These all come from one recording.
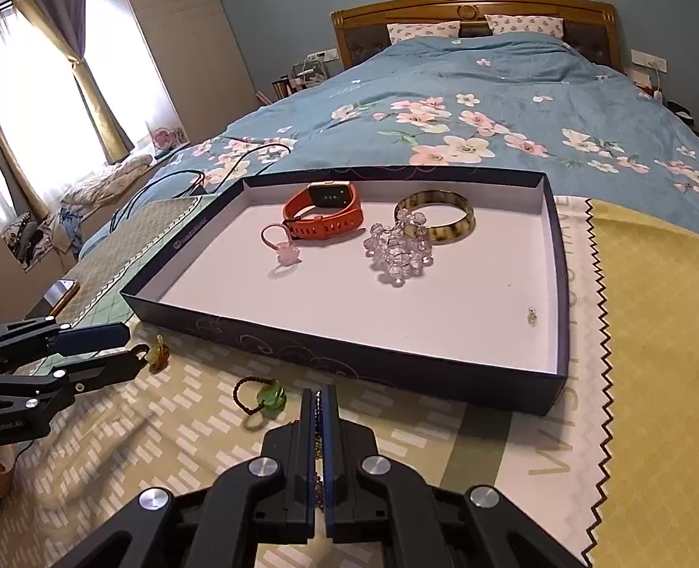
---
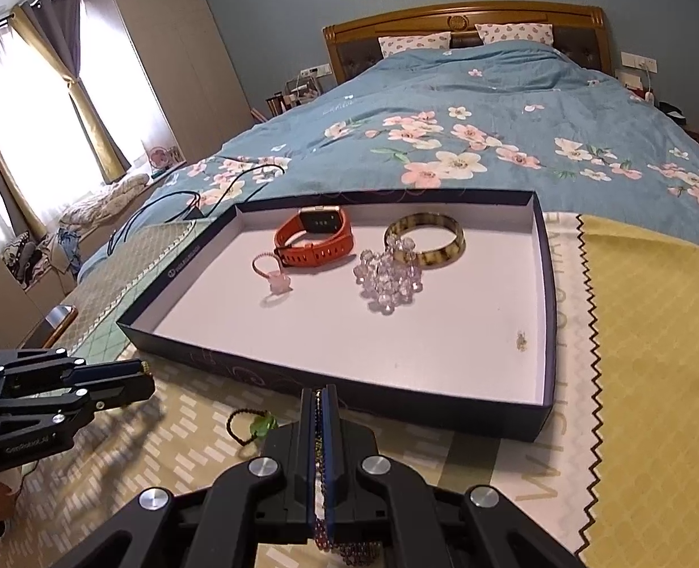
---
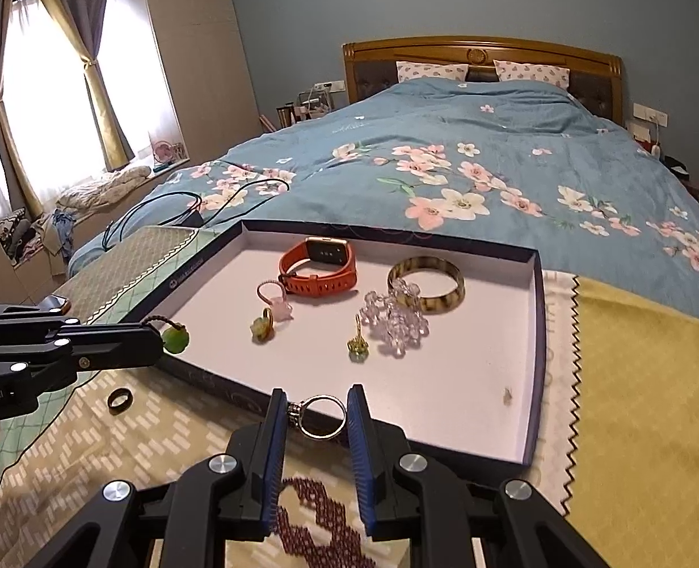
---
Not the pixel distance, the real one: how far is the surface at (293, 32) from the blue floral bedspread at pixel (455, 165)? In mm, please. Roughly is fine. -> 2293 millimetres.
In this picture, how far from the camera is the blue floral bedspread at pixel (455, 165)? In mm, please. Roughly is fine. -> 731 millimetres.
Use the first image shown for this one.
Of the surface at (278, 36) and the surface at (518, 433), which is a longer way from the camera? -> The surface at (278, 36).
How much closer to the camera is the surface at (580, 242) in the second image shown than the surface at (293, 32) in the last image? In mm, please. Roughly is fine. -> 1928 millimetres.
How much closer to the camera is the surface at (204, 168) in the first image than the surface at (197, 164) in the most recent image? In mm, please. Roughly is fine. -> 1468 millimetres.
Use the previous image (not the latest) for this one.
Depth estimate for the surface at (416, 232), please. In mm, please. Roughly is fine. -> 283 millimetres.
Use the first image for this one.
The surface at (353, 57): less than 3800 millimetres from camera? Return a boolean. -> True
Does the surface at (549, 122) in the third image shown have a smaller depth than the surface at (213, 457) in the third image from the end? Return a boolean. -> False
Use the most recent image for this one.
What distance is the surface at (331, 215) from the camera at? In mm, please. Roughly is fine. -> 553 millimetres.
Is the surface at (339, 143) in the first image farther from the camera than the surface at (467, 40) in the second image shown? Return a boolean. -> False
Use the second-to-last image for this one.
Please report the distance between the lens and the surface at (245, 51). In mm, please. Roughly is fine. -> 2328 millimetres.
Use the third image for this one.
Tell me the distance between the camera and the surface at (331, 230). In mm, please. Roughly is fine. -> 329 millimetres.
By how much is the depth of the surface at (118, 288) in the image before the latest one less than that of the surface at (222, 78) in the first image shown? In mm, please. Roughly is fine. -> 1957 millimetres.
